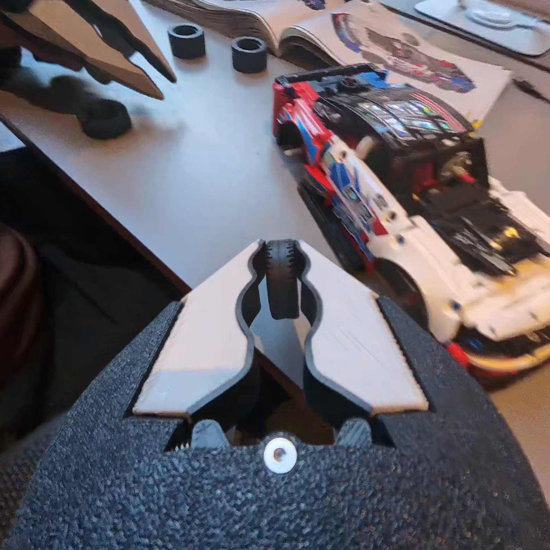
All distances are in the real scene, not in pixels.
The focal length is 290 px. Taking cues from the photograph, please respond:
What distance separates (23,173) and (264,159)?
323 millimetres

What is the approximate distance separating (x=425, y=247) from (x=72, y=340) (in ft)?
0.946

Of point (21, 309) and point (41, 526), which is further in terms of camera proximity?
point (21, 309)

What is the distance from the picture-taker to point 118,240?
0.344 metres

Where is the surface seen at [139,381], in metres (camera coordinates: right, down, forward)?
(-0.032, 0.026, 0.070)

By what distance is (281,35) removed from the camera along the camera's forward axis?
349mm

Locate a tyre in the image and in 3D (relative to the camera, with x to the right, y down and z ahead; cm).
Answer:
[282,280], at (0.4, 0.3, 13.1)

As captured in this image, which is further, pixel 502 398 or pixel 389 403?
pixel 502 398

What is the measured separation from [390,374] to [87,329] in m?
0.275

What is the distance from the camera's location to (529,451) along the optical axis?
0.513 feet

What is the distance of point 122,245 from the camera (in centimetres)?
34.1

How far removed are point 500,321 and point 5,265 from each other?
0.363 m

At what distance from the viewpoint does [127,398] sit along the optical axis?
2.61 inches

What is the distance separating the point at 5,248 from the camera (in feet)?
0.861

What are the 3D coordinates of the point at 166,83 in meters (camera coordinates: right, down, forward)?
(-0.122, -0.216, 0.324)

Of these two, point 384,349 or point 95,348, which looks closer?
point 384,349

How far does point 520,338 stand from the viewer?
149 millimetres

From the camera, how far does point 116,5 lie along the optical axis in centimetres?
24.7
